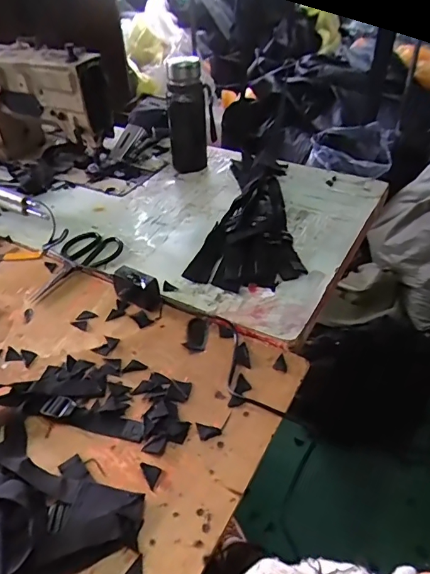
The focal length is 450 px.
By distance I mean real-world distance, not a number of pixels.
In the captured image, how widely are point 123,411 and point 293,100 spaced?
4.194ft

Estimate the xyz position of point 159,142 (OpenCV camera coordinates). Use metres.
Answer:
(-0.131, -0.341, 1.055)

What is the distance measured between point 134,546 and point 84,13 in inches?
73.94

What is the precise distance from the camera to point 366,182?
83.7cm

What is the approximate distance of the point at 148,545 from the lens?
433 millimetres

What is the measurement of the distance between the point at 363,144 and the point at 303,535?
1051mm

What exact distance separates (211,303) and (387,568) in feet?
2.73

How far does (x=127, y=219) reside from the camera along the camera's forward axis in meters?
0.82

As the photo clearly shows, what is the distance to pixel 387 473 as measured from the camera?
1.15 m

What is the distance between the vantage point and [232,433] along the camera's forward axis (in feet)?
1.70

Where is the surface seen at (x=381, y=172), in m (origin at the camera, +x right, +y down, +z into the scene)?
(0.469, -0.322, 1.260)

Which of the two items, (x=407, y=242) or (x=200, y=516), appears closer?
(x=200, y=516)

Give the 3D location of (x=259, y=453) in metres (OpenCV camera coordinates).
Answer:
(0.050, 0.186, 0.500)

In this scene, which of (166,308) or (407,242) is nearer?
(166,308)

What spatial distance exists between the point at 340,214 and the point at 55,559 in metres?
0.63

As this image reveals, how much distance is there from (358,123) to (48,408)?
1.11m

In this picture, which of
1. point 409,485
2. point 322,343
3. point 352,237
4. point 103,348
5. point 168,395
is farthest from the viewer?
point 322,343

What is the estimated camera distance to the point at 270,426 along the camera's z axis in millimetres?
522

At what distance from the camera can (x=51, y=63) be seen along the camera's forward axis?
826 millimetres

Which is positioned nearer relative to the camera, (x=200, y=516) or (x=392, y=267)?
(x=200, y=516)

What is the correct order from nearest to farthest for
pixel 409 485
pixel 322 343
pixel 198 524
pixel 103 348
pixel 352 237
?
pixel 198 524 < pixel 103 348 < pixel 352 237 < pixel 409 485 < pixel 322 343

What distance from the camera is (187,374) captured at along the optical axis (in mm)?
577

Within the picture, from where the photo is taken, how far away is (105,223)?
0.82 metres
